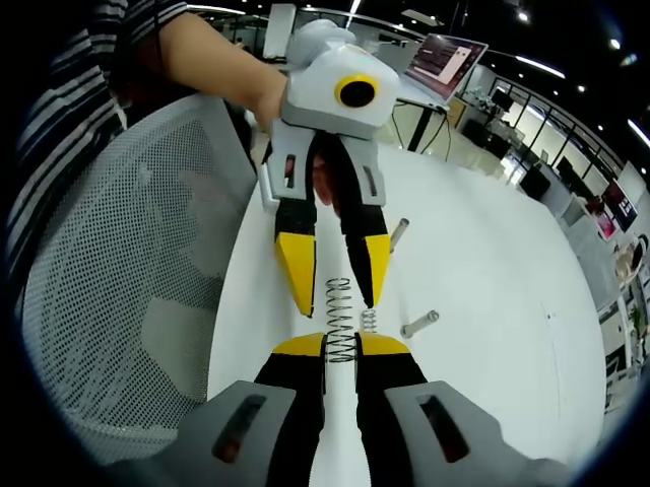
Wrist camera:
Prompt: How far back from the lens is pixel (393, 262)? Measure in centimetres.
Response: ~28.0cm

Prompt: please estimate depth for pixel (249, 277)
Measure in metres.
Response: ~0.228m

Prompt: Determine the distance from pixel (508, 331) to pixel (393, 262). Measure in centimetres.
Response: ~23.2cm

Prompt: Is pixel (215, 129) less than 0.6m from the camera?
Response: Yes

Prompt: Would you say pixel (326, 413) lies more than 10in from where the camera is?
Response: No

